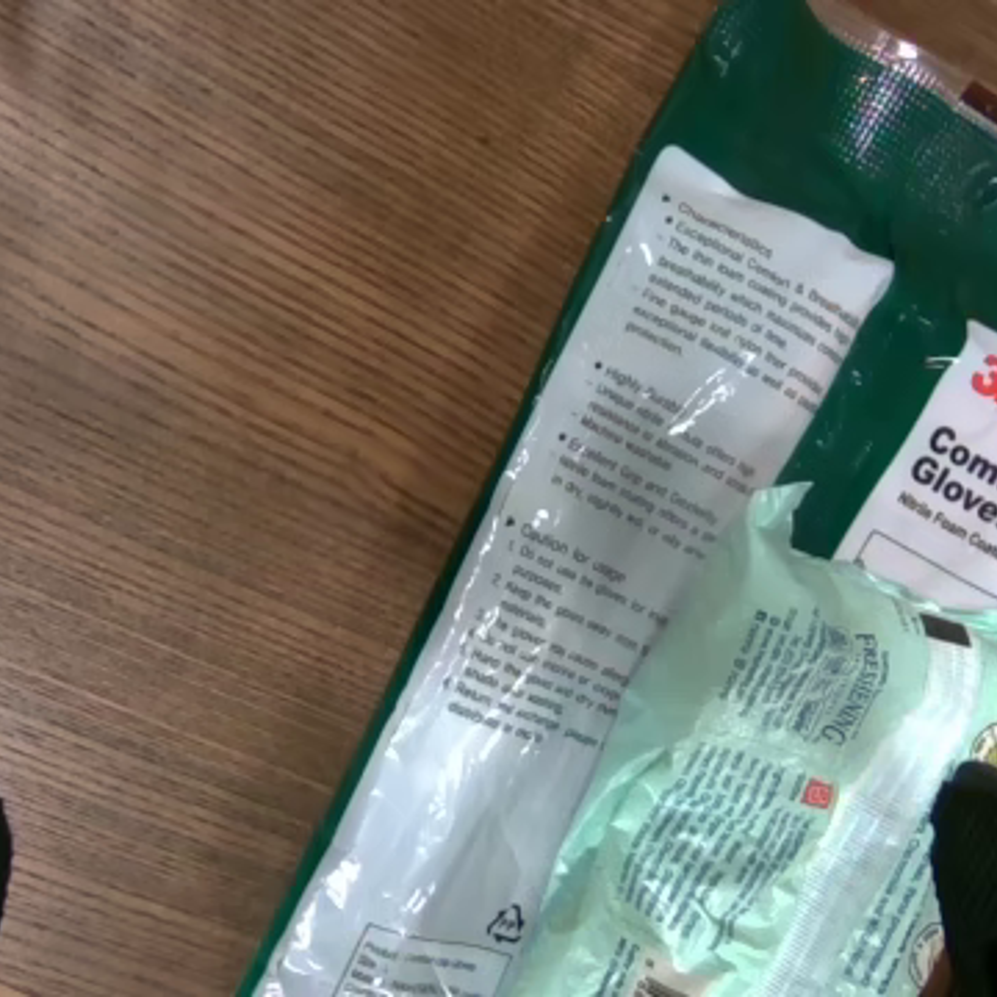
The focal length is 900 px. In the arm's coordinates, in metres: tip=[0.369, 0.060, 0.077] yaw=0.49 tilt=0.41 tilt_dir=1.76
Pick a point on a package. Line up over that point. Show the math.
Package: pixel (882, 322)
Where the gripper would land: (417, 639)
Error right in the picture ~ 0.091 m
Error up in the picture ~ 0.065 m
Picture right, in the arm's axes = (cos(yaw), sin(yaw)) = (cos(0.49), sin(0.49)) = (0.882, 0.471)
Picture up, in the arm's axes = (-sin(yaw), cos(yaw)) = (-0.471, 0.882)
Move = error right * picture right + error up * picture up = 0.091 * (0.882, 0.471) + 0.065 * (-0.471, 0.882) = (0.050, 0.100) m
New position = tip + move = (0.369, 0.060) + (0.050, 0.100) = (0.419, 0.160) m
Length of the move = sqrt(0.050**2 + 0.100**2) = 0.112 m
Already lined up (within 0.02 m)? 0.112 >= 0.02, so no
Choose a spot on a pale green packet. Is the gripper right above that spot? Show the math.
Pale green packet: pixel (821, 690)
Where the gripper would land: (417, 639)
Error right in the picture ~ 0.065 m
Error up in the picture ~ -0.002 m
Picture right, in the arm's axes = (cos(yaw), sin(yaw)) = (cos(0.49), sin(0.49)) = (0.882, 0.471)
Picture up, in the arm's axes = (-sin(yaw), cos(yaw)) = (-0.471, 0.882)
Move = error right * picture right + error up * picture up = 0.065 * (0.882, 0.471) + (-0.002) * (-0.471, 0.882) = (0.058, 0.029) m
New position = tip + move = (0.369, 0.060) + (0.058, 0.029) = (0.427, 0.089) m
Length of the move = sqrt(0.058**2 + 0.029**2) = 0.065 m
Lined up (within 0.02 m)? 0.065 >= 0.02, so no
